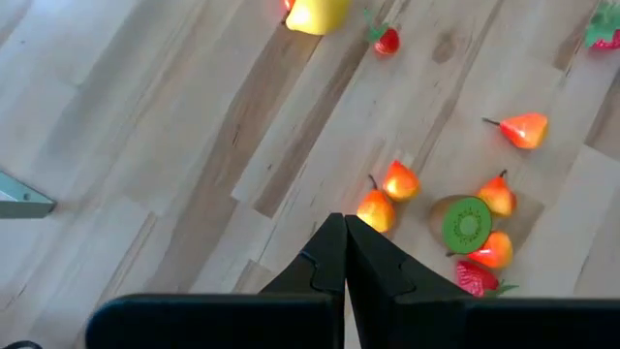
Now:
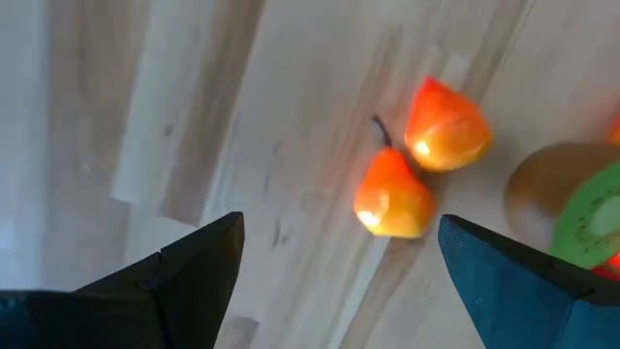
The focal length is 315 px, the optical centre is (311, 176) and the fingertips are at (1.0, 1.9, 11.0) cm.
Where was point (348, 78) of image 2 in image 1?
[359, 156]
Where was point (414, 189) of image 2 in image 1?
[387, 205]
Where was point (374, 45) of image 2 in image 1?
[372, 144]
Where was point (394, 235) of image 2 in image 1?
[376, 224]
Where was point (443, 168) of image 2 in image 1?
[400, 197]
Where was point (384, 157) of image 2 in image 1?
[373, 193]
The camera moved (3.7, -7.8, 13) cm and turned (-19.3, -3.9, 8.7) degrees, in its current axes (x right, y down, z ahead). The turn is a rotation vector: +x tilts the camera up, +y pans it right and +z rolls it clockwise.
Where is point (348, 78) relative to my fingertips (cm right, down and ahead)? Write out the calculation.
In image 1: (359, 156)
Lens distortion: small
With the camera's turn undone = (359, 156) rotated by (19.3, 3.9, -8.7) degrees = (374, 32)
Disparity in y = 32 - 78 = -46 px
Pixels from centre = 32 - 176 = -144 px
Depth = (focal length · move down - pixels from centre · move ahead) / disparity = (315 · (-7.8) - (-144) · 13) / (-46) = (-2457 - (-1872)) / (-46) = -585 / (-46) = 12.7 cm
Right of the camera = (x - centre x) · depth / focal length = (348 - 311) · 12.7 / 315 = 1.5 cm
Down from the camera = (y - centre y) · depth / focal length = (78 - 176) · 12.7 / 315 = -4.0 cm
From the fingertips = (right, down, depth) - fingertips = (1.5, -4.0, 12.7) - (1.0, 1.9, 11.0) = (0.5, -5.9, 1.7) cm
Is that point where the fingertips would close? no
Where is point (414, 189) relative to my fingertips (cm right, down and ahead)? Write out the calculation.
In image 1: (387, 205)
Lens distortion: small
With the camera's turn undone = (387, 205) rotated by (19.3, 3.9, -8.7) degrees = (409, 83)
Disparity in y = 83 - 189 = -106 px
Pixels from centre = 83 - 176 = -93 px
Depth = (focal length · move down - pixels from centre · move ahead) / disparity = (315 · (-7.8) - (-93) · 13) / (-106) = (-2457 - (-1209)) / (-106) = -1248 / (-106) = 11.8 cm
Right of the camera = (x - centre x) · depth / focal length = (414 - 311) · 11.8 / 315 = 3.9 cm
Down from the camera = (y - centre y) · depth / focal length = (189 - 176) · 11.8 / 315 = 0.5 cm
From the fingertips = (right, down, depth) - fingertips = (3.9, 0.5, 11.8) - (1.0, 1.9, 11.0) = (2.9, -1.4, 0.8) cm
Is that point where the fingertips would close? maybe
